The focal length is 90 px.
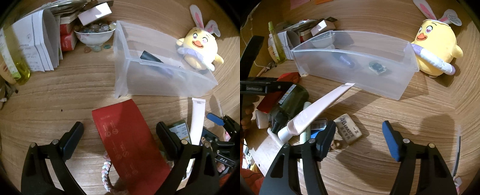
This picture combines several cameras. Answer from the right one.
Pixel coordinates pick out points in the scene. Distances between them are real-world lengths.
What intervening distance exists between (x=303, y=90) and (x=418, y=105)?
0.214 metres

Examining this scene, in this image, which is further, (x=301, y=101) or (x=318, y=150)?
(x=301, y=101)

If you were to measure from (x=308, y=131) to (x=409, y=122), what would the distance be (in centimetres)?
15.7

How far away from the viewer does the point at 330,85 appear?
0.608ft

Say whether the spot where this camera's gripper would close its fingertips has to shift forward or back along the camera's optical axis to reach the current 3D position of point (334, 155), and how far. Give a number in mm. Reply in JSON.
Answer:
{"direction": "back", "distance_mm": 24}

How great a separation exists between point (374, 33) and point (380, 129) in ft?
0.789

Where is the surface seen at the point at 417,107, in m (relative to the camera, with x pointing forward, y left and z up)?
(0.151, -0.114, -0.015)

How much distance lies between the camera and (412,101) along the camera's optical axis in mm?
160

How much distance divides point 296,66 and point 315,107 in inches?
9.04

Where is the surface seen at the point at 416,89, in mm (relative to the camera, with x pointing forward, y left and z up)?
(179, -131, 23)

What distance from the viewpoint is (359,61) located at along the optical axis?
0.418 feet

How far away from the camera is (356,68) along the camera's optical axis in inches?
5.55

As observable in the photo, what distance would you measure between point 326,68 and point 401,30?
0.295 m

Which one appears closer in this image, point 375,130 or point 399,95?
point 375,130

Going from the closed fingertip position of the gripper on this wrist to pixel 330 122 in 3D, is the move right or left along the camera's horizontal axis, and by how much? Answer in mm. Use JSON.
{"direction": "left", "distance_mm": 33}

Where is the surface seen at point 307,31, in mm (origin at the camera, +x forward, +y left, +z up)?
(243, 194, 259)

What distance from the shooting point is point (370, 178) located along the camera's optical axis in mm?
85

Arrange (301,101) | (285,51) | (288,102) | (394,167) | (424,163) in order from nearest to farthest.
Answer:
(424,163), (394,167), (288,102), (301,101), (285,51)

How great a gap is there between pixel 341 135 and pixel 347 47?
272 mm

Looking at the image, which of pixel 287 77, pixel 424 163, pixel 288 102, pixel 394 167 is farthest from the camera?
pixel 287 77

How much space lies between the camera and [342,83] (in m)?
0.187

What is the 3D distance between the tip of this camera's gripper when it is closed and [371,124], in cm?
2.0

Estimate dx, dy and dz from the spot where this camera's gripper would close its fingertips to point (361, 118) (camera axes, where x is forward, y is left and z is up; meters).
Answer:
(0.012, -0.005, 0.008)

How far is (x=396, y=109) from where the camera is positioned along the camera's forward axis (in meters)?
0.150

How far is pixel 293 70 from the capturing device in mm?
232

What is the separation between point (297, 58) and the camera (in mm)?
168

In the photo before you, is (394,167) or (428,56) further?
(428,56)
